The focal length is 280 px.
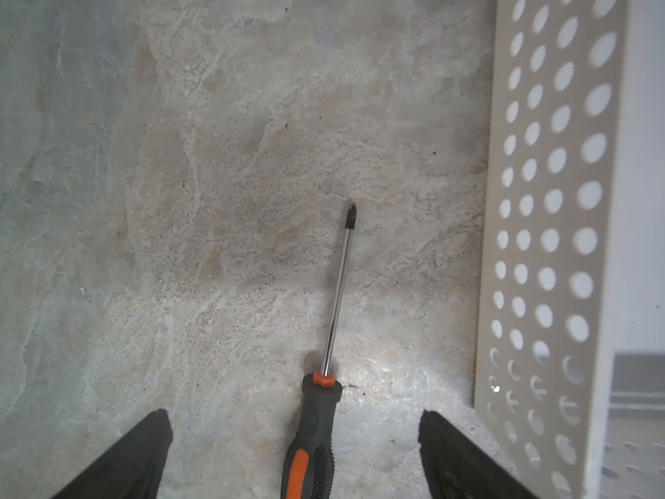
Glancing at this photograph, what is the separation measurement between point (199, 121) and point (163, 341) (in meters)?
0.135

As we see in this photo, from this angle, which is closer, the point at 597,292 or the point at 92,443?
the point at 597,292

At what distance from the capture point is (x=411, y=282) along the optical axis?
0.176 meters

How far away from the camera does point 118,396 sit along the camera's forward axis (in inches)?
6.86

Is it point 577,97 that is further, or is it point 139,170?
point 139,170

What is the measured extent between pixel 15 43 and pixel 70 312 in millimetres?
165

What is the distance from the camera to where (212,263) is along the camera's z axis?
0.559 feet

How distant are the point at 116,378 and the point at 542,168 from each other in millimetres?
262

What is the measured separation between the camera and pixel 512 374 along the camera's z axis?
14.4cm

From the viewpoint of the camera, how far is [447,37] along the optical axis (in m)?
0.166

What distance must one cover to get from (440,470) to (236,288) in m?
0.133

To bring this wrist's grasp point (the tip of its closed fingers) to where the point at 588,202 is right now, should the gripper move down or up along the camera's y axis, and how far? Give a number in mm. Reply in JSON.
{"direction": "up", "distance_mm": 66}

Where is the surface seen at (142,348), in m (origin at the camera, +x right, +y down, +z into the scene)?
(-0.128, 0.062, 0.173)

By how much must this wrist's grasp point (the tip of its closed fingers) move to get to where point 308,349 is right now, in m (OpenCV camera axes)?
(-0.006, 0.008, 0.083)

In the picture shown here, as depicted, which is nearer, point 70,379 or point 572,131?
point 572,131

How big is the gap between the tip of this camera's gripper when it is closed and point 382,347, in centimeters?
9.4

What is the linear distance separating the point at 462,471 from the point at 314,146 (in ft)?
0.496

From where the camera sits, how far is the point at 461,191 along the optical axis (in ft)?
0.566

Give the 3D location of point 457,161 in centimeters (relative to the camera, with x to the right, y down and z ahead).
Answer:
(7.1, -4.7, 17.1)

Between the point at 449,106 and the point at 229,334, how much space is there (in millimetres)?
185

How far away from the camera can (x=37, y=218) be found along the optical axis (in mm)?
162

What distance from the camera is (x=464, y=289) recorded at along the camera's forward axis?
177 millimetres

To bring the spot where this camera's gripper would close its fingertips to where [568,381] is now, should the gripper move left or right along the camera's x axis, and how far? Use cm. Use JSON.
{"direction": "right", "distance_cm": 9.5}

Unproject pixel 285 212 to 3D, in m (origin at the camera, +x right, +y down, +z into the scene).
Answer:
(-0.030, -0.021, 0.170)

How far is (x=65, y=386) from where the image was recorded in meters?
0.172
